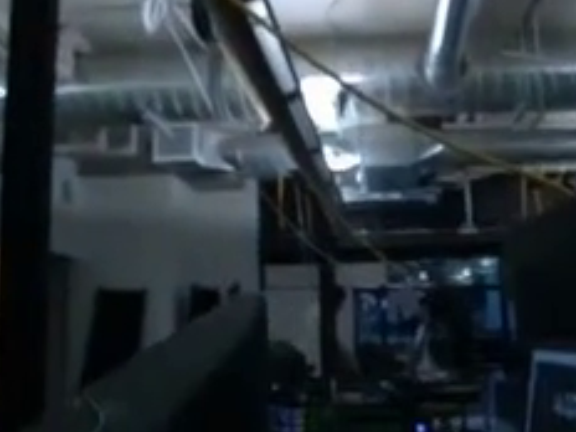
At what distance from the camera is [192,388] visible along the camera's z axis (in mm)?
79

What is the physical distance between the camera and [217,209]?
5.326 m

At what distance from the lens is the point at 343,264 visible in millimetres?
4946

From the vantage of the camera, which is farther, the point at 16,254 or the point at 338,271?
the point at 338,271

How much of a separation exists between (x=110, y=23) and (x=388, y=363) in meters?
2.403

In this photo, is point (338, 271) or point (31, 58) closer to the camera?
point (31, 58)

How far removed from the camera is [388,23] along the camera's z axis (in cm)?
410.5

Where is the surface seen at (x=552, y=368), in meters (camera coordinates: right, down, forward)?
(0.431, 0.248, 1.283)

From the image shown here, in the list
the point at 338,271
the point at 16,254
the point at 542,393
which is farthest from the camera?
the point at 338,271

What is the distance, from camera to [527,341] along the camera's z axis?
1436mm

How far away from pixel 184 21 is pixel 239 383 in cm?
398.5

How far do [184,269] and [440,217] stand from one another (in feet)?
5.436

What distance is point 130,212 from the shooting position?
534.3cm

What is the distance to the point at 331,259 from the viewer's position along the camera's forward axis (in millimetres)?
5020

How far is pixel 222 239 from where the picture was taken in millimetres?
5282

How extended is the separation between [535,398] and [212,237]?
4048 millimetres

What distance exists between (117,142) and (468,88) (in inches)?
83.61

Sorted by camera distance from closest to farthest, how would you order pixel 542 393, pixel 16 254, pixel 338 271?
1. pixel 16 254
2. pixel 542 393
3. pixel 338 271

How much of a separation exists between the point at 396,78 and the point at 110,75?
1.500 meters

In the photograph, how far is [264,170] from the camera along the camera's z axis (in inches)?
197.40

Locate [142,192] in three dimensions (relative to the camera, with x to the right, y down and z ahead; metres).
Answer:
(-0.927, -0.158, 5.366)

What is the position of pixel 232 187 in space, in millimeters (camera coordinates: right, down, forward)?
(-350, -191, 5351)
